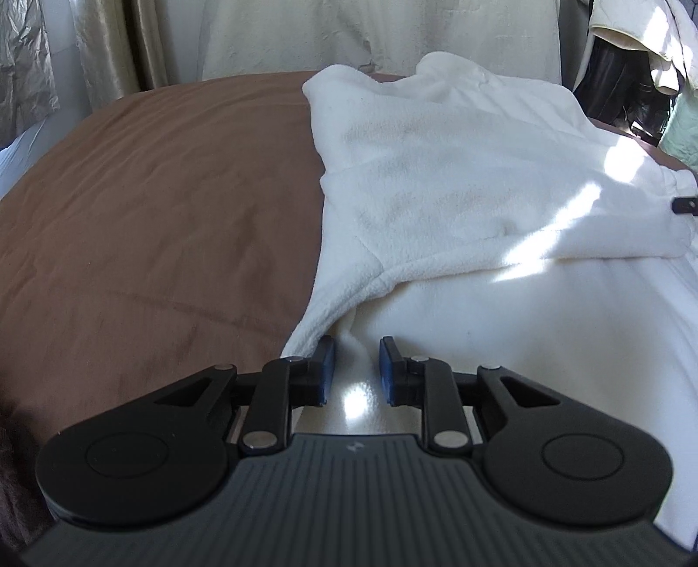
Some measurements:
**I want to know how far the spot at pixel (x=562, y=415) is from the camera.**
6.3 centimetres.

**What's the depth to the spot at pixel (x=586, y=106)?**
65.2 centimetres or so.

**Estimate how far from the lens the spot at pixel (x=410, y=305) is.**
Looks like 15.5 centimetres.

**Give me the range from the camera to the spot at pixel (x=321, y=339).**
Estimated at 13.7 centimetres.

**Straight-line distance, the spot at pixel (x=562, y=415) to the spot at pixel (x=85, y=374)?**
20.3 centimetres or so.

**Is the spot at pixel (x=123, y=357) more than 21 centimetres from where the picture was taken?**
no

